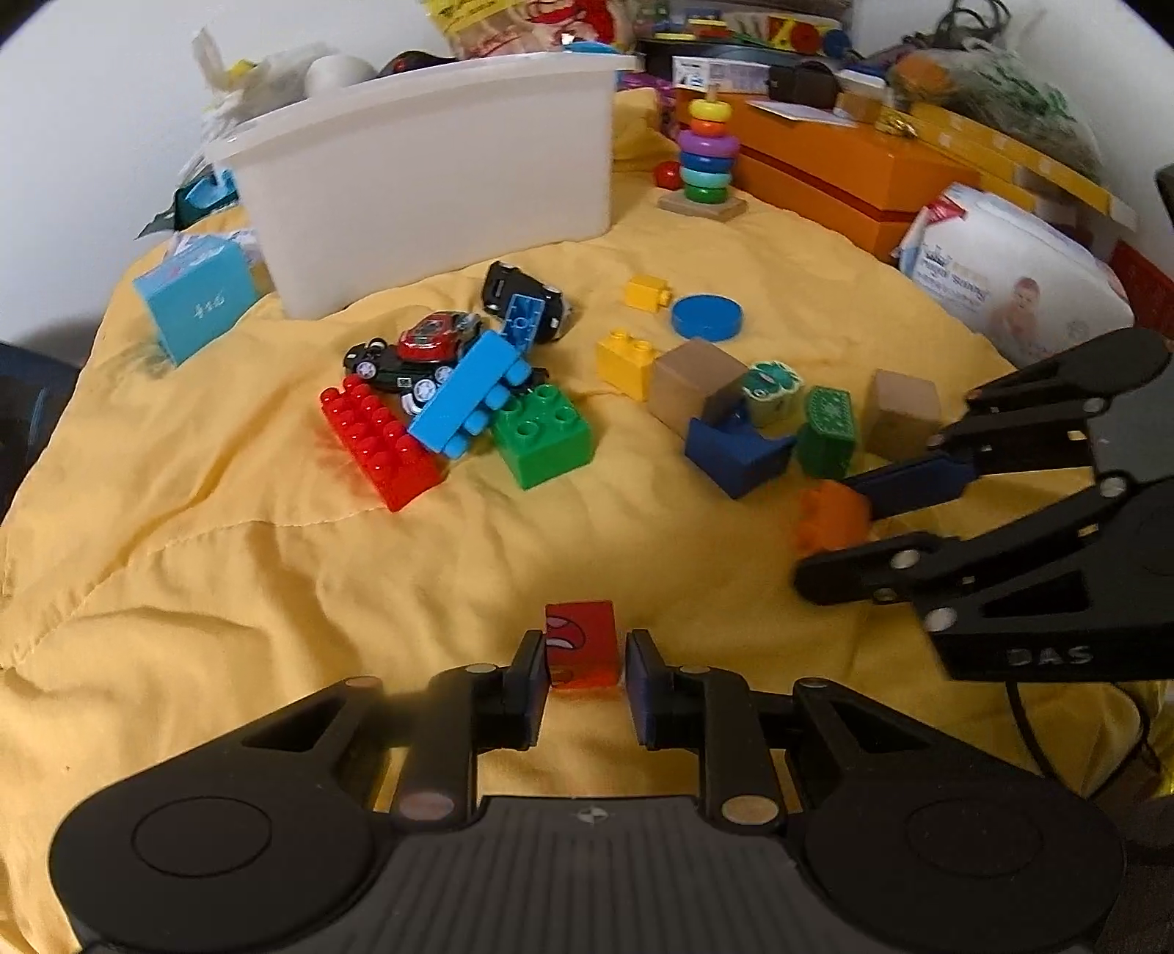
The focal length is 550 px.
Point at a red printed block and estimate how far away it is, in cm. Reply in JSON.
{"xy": [582, 644], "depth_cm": 14.7}
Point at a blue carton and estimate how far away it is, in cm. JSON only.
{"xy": [195, 298], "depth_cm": 28.3}
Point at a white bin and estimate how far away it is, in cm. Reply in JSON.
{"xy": [441, 184], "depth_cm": 27.8}
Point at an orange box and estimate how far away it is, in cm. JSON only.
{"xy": [844, 173], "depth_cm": 31.8}
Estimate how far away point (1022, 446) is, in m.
0.129
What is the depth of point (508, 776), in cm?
13.8
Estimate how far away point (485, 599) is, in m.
0.177
